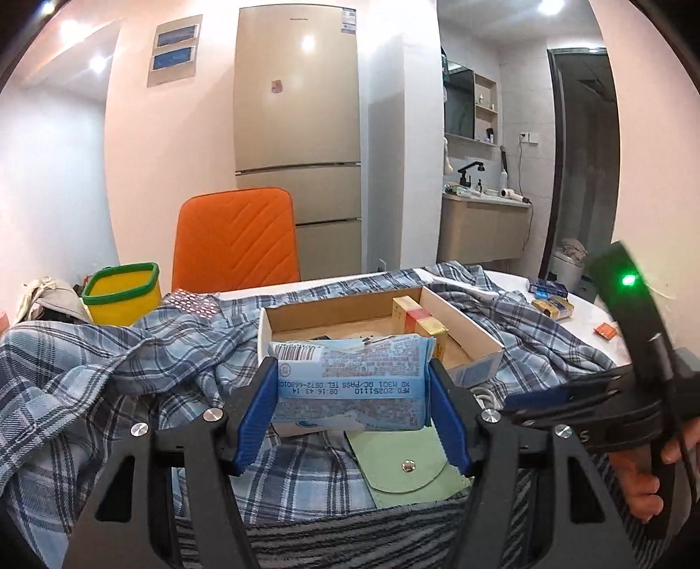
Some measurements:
how much farther is the point at (481, 175) compared to the point at (353, 95)
Measure in metres. Answer: ~0.88 m
Between the point at (199, 135) and the point at (481, 175), how far is it (metres)? Answer: ~1.99 m
ok so the point at (423, 177) and the point at (458, 459), which one is further away from the camera in this shot Answer: the point at (423, 177)
Compare the point at (186, 128) with the point at (163, 350): which one is closer to the camera? Answer: the point at (163, 350)
Using depth, how far is the point at (353, 95) from the point at (186, 128) (metres)? Answer: ~0.97 m
